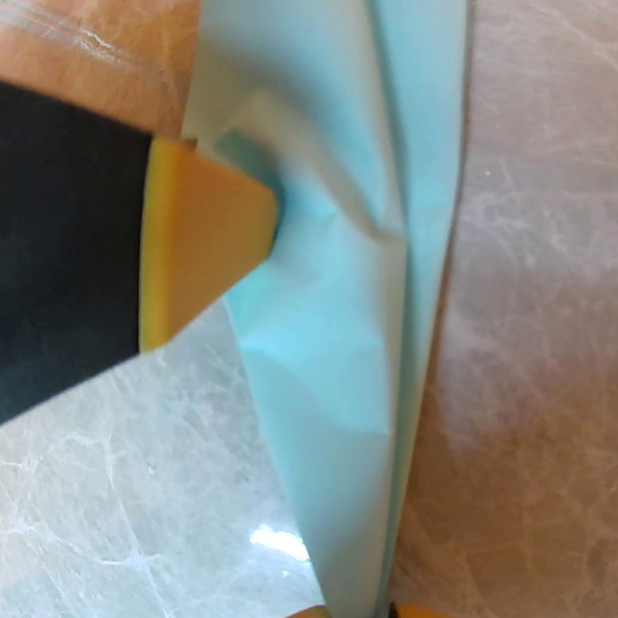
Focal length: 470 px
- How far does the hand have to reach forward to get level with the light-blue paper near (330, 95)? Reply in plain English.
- Counting only the direction the gripper points, the light-blue paper near (330, 95) is ahead of the jaw tips by 1.9 inches.
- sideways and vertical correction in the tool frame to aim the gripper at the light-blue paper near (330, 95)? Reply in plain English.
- The sideways and vertical offset from the gripper's axis to the light-blue paper near (330, 95) is 0.3 inches left and 3.8 inches up.
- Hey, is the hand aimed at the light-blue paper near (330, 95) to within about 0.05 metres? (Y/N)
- N
